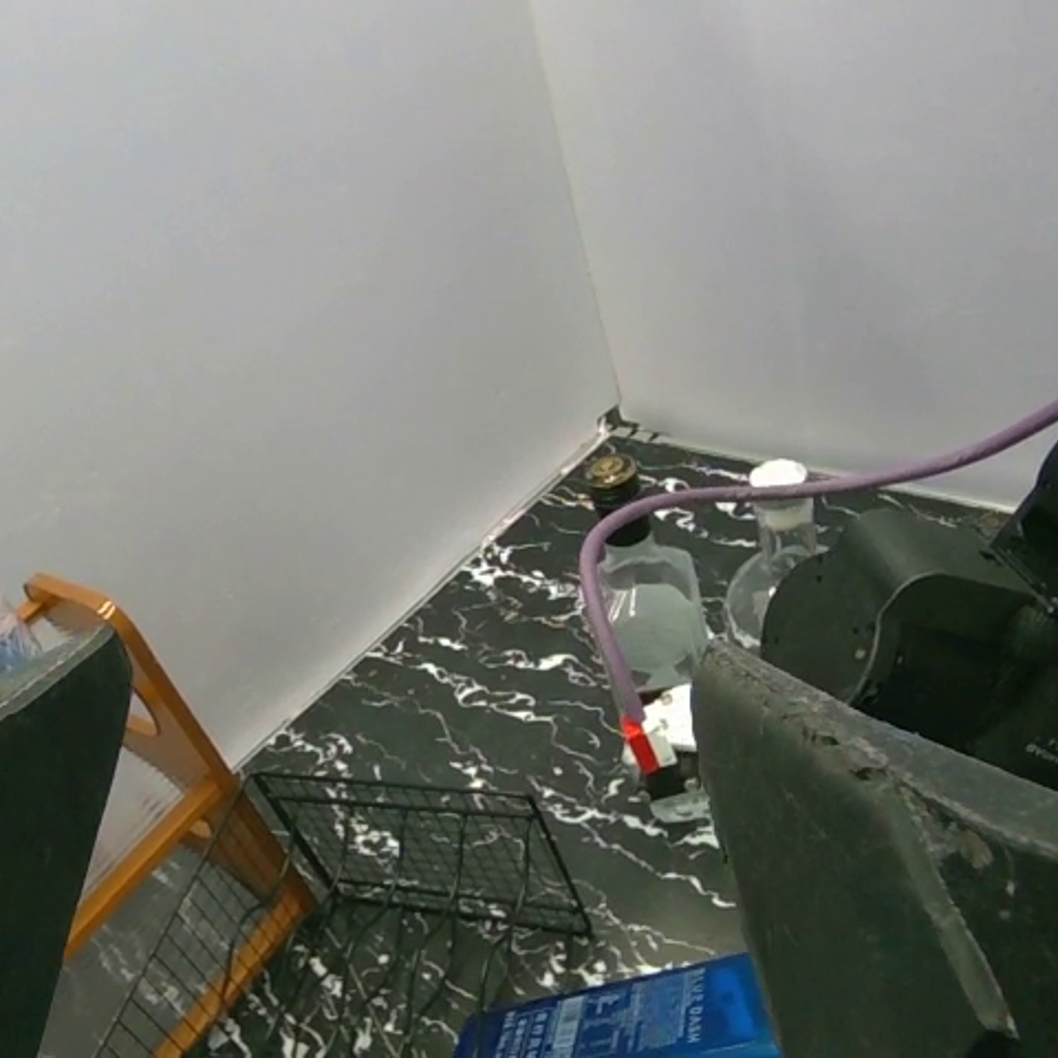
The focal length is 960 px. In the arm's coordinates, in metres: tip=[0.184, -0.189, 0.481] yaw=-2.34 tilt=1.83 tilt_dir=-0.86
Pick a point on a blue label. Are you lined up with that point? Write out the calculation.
Blue label: at (684, 1012)
Spot straight below the gripper: below the picture
Error right in the picture ≈ 0.021 m
Error up in the picture ≈ 0.118 m
Picture right, in the arm's axes = (cos(yaw), sin(yaw)) = (cos(-2.34), sin(-2.34)) = (-0.696, -0.718)
Picture up, in the arm's axes = (-sin(yaw), cos(yaw)) = (0.718, -0.696)
Move = error right · picture right + error up · picture up = 0.021 · (-0.696, -0.718) + 0.118 · (0.718, -0.696) = (0.070, -0.097) m
Goal = tip + move = (0.184, -0.189) + (0.070, -0.097) = (0.254, -0.286) m
Distance to move = √(0.070² + (-0.097)²) = 0.120 m
Lined up (within 0.02 m)? 0.120 ≥ 0.02, so no
